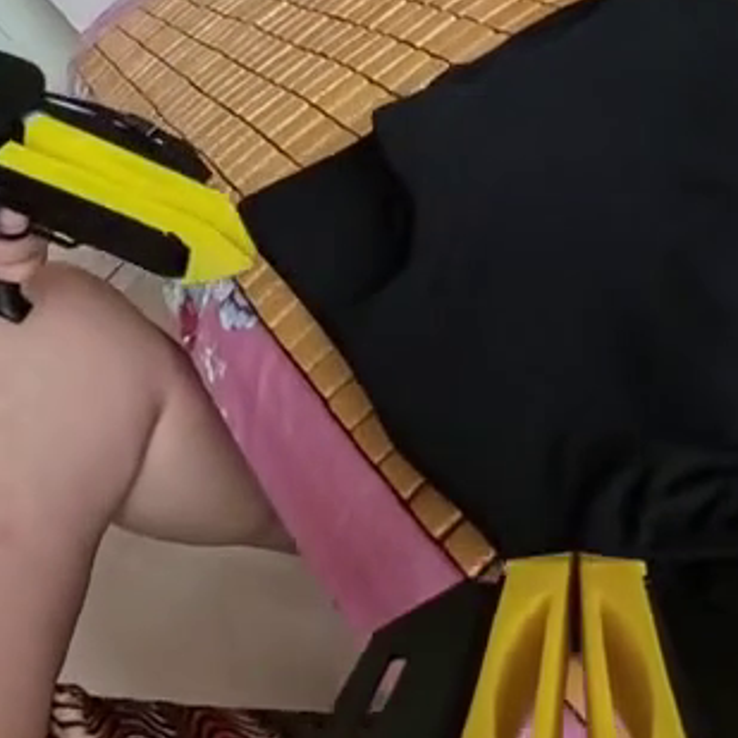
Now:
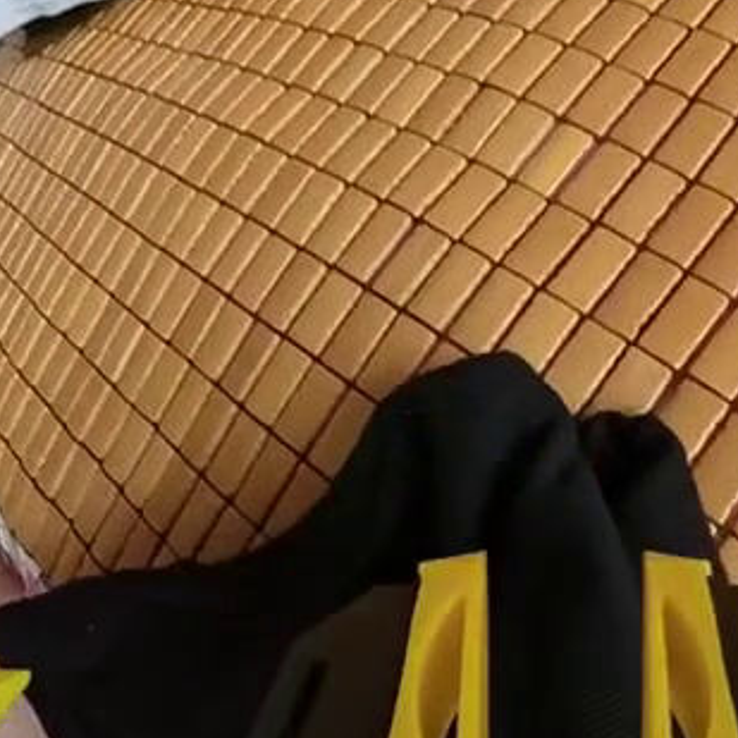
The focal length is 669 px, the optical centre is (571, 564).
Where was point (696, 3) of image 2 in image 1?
out of view
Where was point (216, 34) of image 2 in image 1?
out of view
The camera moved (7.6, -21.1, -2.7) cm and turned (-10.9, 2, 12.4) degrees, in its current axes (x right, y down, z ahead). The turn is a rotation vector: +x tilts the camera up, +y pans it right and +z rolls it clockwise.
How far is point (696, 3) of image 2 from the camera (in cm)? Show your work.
In image 1: out of view, so can't triangulate
Estimated depth ≈ 30.0 cm
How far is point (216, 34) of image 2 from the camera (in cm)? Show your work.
In image 1: out of view, so can't triangulate
Estimated depth ≈ 37.7 cm
